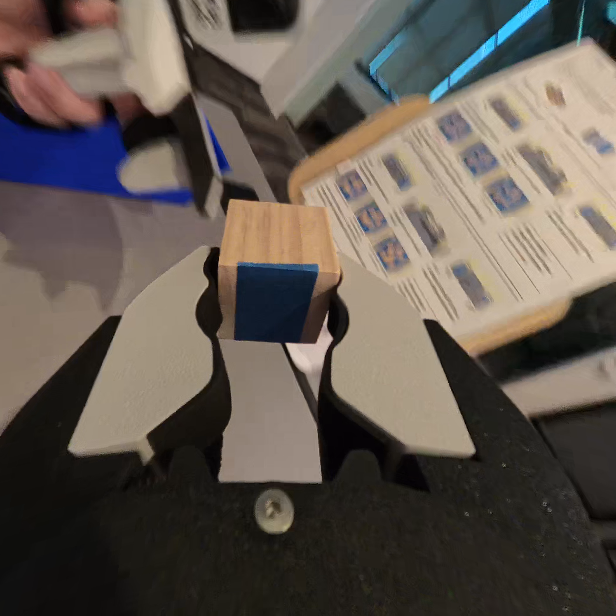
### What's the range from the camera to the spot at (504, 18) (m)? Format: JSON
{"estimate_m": 4.112}

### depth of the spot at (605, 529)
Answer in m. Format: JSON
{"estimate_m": 0.846}

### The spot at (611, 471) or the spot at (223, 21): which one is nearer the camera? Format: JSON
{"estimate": "spot at (223, 21)"}

